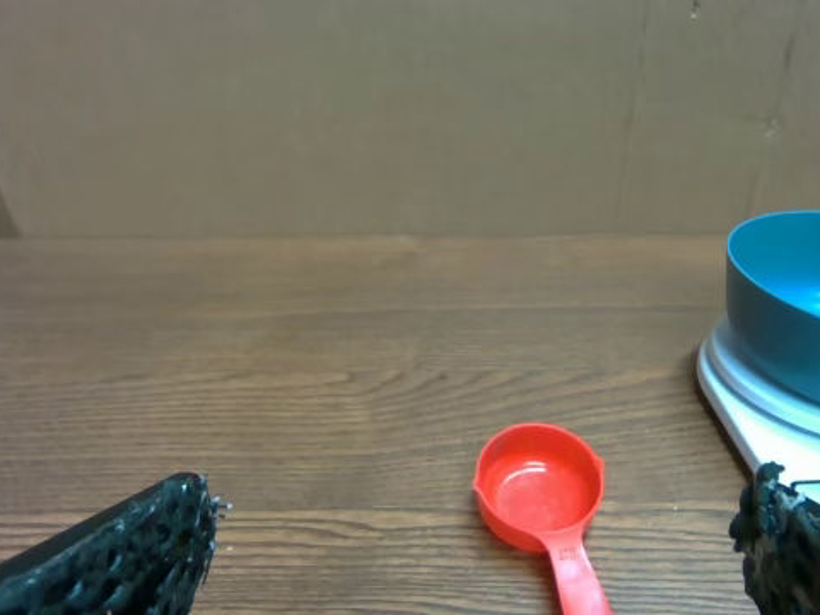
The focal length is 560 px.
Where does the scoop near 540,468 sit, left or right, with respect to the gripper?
right
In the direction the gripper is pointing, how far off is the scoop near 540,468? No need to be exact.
about 16 cm
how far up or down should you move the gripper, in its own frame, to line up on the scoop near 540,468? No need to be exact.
down: 14 cm
